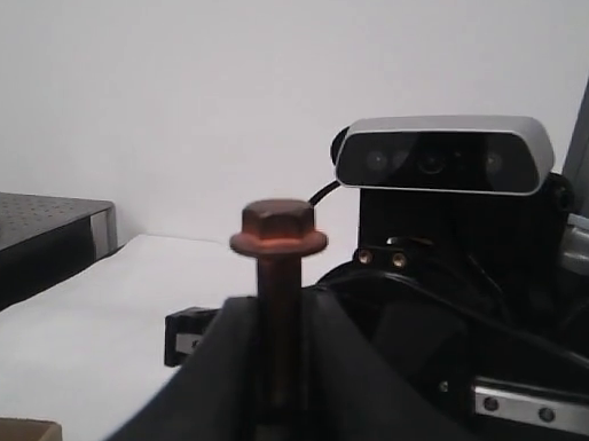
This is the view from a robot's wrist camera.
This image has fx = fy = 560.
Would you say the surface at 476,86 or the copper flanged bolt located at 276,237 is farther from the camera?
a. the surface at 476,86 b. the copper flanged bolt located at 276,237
a.
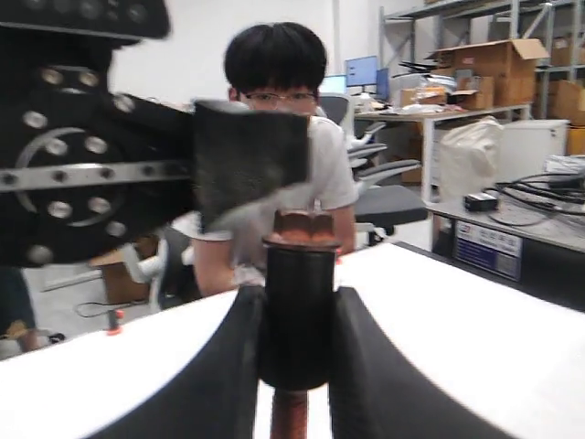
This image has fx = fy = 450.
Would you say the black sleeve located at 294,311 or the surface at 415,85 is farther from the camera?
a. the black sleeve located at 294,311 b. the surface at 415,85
b.
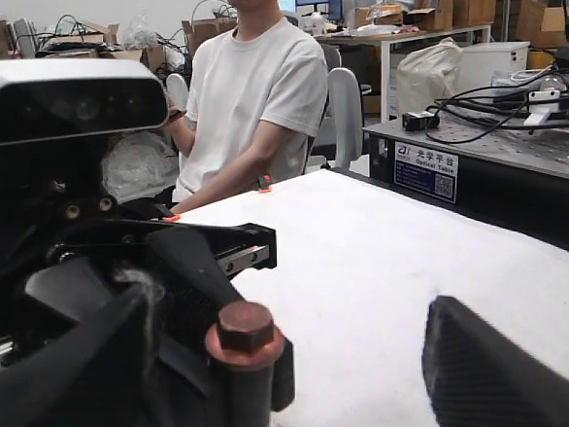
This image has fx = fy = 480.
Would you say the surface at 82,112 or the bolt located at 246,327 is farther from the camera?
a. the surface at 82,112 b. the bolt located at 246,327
a.
